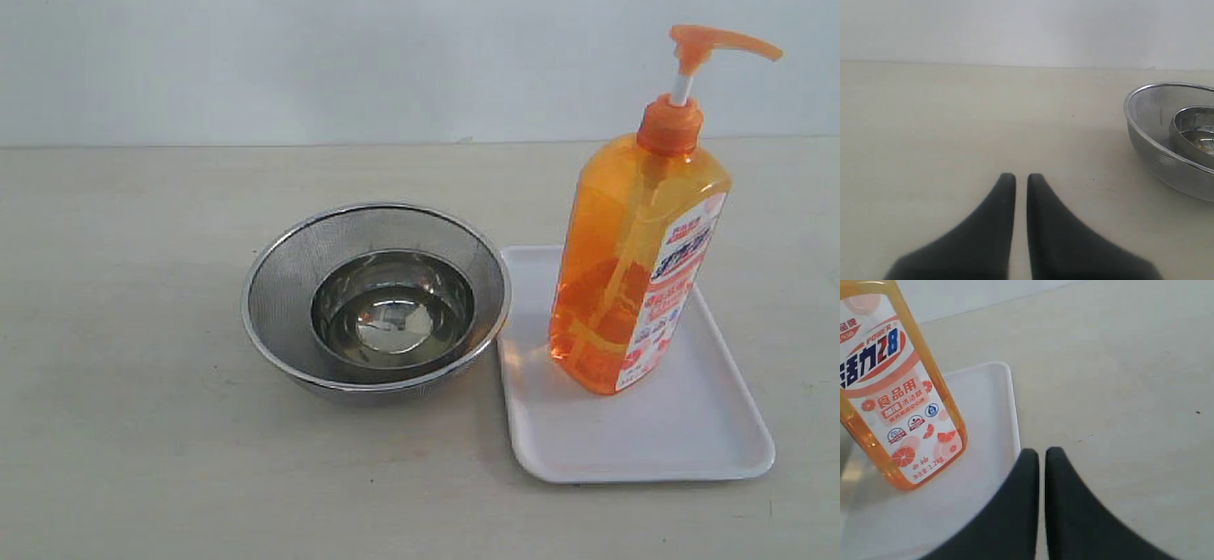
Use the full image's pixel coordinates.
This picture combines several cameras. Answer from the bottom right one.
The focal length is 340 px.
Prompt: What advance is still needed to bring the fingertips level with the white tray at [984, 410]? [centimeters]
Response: Estimated 28.5 centimeters.

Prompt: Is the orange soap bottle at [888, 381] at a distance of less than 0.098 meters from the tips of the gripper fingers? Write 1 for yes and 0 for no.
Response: 0

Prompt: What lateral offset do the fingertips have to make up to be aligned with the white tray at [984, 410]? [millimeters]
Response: 68 millimeters to the left, more or less.

